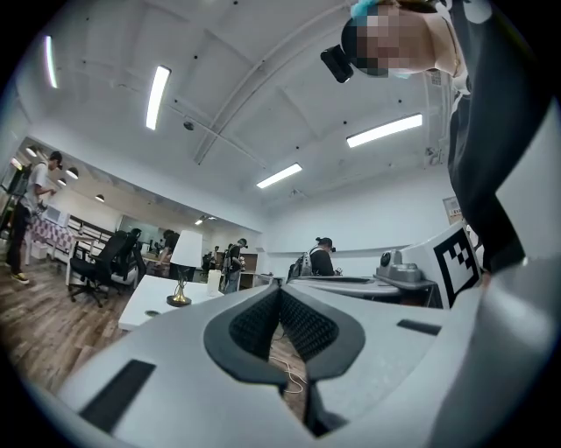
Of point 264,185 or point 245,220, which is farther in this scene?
point 245,220

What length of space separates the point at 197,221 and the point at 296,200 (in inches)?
172.83

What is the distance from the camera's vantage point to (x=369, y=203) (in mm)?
2604

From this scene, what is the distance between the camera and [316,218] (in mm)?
3352

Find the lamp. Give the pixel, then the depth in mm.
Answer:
(185, 263), 509 mm

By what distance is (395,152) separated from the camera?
1973mm

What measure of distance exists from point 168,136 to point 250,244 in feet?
13.088

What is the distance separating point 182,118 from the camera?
182.7 centimetres

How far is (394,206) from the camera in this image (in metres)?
2.244

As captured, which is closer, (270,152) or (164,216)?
(270,152)

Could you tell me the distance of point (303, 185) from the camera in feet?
11.228

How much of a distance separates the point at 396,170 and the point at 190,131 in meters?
4.593

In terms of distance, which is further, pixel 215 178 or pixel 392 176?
pixel 215 178

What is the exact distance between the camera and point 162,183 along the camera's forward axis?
2.325 metres

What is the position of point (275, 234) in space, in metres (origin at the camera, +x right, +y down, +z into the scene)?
(-0.130, 0.322, 4.052)

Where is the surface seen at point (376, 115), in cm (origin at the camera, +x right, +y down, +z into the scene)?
(156.2, -176.5, 148.6)

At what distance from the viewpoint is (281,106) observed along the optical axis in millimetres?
1704

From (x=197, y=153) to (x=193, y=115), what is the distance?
0.997 meters
